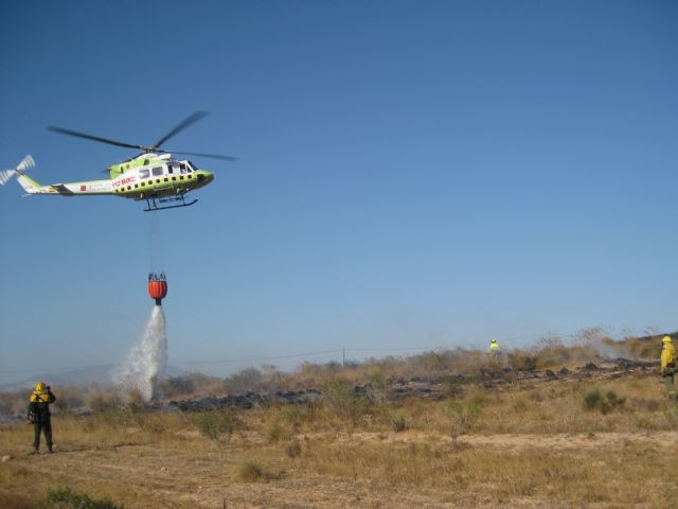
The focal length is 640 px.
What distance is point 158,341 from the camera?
36.5 m

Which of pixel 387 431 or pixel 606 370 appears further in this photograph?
pixel 606 370

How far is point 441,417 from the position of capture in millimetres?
19375

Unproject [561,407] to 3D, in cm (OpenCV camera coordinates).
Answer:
(659, 452, 1895)

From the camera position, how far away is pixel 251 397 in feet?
115

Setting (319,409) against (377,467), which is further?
(319,409)

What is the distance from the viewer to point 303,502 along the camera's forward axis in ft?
34.5

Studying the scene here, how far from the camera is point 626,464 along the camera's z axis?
445 inches

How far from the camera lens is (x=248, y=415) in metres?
24.7

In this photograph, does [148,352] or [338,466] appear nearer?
[338,466]

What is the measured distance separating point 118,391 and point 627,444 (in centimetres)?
3294

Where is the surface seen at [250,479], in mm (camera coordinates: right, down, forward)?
(-1743, 4435, 12633)

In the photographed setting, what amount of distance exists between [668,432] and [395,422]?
23.3 feet

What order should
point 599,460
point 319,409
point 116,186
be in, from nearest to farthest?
point 599,460 < point 319,409 < point 116,186

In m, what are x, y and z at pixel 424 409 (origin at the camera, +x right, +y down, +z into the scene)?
(2.89, 5.25, 21.70)

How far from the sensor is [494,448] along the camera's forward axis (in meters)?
14.4

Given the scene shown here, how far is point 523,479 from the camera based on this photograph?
1078 cm

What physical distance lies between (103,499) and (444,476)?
5859 mm

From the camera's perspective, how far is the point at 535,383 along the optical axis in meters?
26.9

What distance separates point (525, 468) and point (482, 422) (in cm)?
636

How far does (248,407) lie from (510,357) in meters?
16.3

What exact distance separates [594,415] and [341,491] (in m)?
9.13

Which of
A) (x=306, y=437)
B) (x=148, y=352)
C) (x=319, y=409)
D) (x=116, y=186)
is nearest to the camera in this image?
(x=306, y=437)
